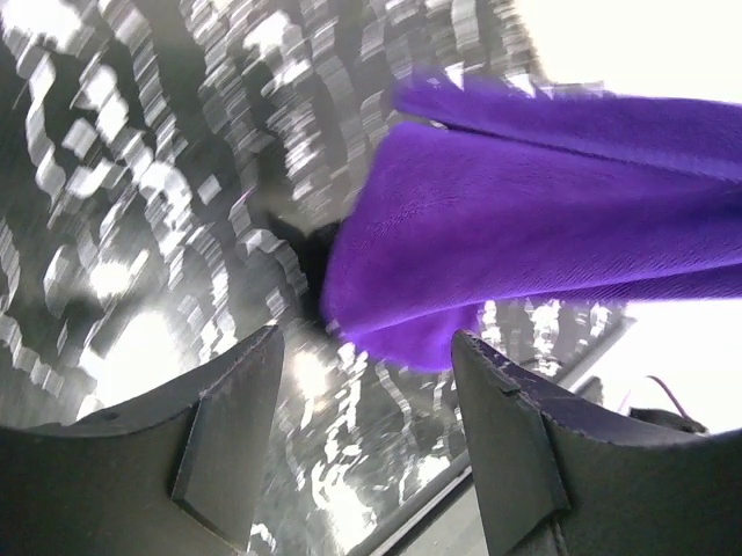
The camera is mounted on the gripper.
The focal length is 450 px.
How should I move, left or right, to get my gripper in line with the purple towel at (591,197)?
right
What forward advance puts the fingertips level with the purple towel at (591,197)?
about 2.5 in
